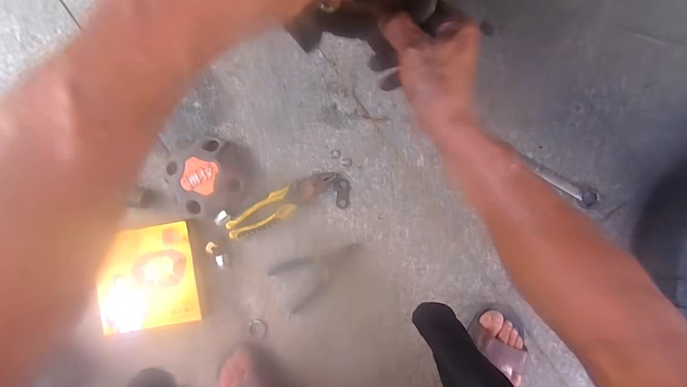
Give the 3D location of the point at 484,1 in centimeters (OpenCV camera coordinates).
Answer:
(22.5, -30.6, 50.4)

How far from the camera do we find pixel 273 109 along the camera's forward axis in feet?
1.661

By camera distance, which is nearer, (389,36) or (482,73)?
(389,36)

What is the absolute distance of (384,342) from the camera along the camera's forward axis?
0.478 meters

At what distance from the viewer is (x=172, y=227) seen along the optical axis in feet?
1.506

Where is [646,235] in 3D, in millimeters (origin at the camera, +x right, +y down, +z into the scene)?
(440, 62, 459)

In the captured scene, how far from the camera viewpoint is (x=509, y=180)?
24.2cm

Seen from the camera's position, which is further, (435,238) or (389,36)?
(435,238)

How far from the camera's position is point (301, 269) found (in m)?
0.502

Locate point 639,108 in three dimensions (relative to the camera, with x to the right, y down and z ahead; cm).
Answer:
(46.2, -13.2, 49.3)

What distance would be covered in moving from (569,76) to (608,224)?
9.37 inches

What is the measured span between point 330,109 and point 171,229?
29.9cm

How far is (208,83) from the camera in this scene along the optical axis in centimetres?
50.7

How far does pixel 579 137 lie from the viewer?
496 mm

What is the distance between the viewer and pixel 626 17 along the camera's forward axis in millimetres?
499

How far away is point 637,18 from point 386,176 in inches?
18.39

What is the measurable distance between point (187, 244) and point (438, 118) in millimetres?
396

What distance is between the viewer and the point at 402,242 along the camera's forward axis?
0.500m

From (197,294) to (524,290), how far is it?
438 millimetres

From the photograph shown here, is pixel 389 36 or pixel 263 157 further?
pixel 263 157

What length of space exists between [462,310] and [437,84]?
1.278 feet
